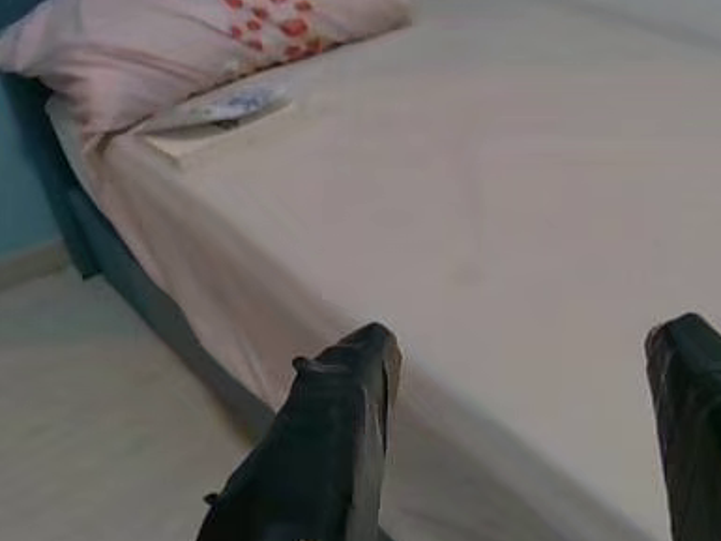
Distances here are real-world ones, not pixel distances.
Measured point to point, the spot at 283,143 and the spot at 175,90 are 0.258 meters apart.
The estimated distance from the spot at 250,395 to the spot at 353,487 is 0.977 meters.
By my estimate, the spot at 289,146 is 0.983 meters from the camera.
